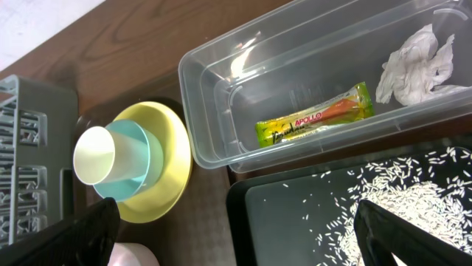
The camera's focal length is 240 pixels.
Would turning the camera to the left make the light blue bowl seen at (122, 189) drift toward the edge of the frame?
no
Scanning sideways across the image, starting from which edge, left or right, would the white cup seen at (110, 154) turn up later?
right
